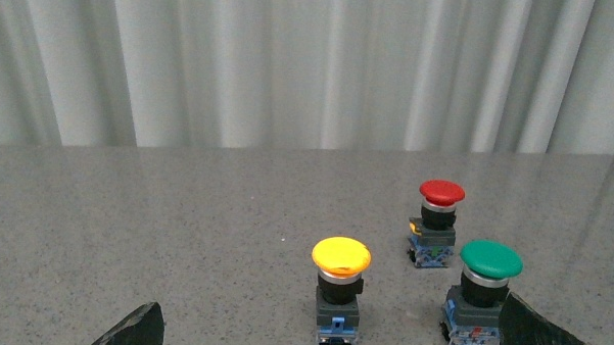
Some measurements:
Would you disagree or agree that, from the camera's view, the red button at (440,192) is not on the gripper's right?
disagree
Which of the red button at (440,192) or the green button at (489,258) survives longer if the picture is cropped upward from its bottom?
the red button
